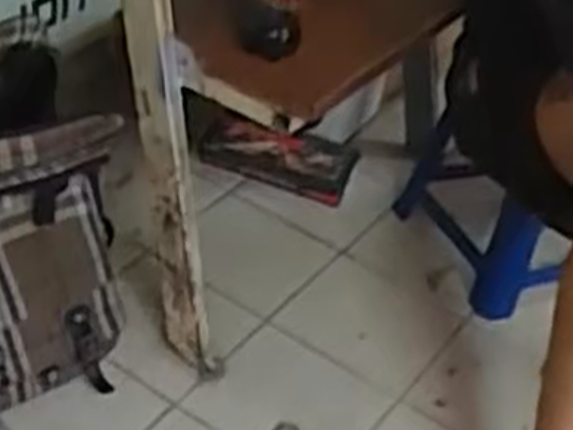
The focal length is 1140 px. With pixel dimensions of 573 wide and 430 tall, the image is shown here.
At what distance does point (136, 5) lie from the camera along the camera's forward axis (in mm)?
1119

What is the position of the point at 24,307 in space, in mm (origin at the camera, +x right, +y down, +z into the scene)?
(-274, 96, 1188)

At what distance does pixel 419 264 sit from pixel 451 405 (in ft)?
0.781

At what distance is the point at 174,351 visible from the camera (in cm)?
132.6

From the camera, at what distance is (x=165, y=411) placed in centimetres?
127.4

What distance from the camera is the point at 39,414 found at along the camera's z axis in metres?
1.183

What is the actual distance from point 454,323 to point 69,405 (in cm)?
52.5

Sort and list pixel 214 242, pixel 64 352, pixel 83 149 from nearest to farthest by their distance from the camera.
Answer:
pixel 83 149
pixel 64 352
pixel 214 242

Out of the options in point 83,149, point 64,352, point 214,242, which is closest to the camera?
point 83,149

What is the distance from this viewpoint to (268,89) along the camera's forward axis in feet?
3.721

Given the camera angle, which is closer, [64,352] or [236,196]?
[64,352]

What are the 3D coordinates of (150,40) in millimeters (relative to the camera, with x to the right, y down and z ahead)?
(-134, -173, 1124)

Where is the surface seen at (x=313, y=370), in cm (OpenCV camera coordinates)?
(3.0, 18.2, 136.4)

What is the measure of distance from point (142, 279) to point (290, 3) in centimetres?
48.2

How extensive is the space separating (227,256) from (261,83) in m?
0.395

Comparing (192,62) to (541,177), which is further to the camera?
(541,177)

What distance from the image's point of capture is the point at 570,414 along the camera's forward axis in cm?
111.7

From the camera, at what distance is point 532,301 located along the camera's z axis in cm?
150.8

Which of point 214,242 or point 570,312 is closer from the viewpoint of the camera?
point 570,312

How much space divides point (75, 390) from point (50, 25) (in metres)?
0.402

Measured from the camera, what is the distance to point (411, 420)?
4.477ft

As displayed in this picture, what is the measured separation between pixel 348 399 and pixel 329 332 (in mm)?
92

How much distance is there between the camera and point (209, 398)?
130.7cm
